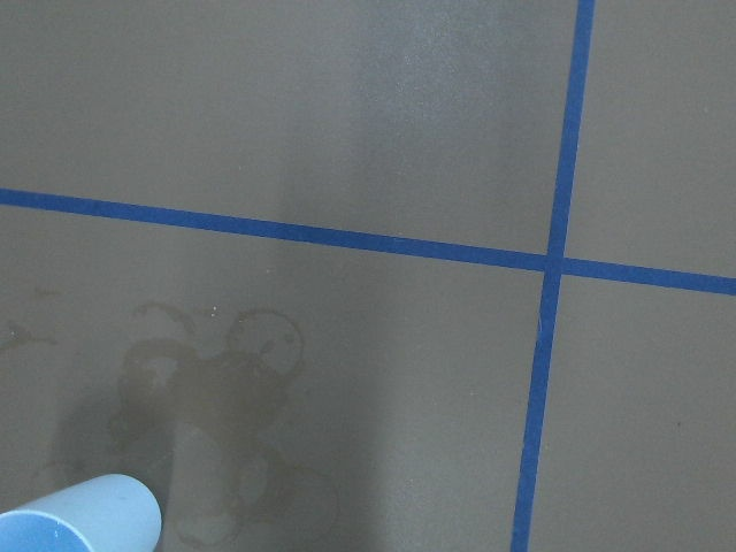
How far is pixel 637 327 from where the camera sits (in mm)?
314

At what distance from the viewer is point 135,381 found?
32.5cm

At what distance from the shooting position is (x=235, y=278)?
0.324 m

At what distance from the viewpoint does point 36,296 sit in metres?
0.329

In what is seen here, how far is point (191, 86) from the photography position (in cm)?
32.8

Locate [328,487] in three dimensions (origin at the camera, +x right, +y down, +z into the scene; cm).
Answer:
(-2.4, 12.8, 31.9)

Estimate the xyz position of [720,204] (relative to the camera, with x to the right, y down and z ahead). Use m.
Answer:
(0.209, -0.041, 0.314)

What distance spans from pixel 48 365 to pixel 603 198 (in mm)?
353

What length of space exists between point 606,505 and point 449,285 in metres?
0.159

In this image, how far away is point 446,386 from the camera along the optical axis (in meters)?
0.318

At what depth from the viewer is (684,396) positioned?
1.024 feet

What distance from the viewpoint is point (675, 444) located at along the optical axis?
0.312m

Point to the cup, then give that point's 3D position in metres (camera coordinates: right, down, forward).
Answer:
(75,521), at (-0.138, 0.116, 0.248)

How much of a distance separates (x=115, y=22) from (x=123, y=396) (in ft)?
0.764

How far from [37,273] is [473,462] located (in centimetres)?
29.2
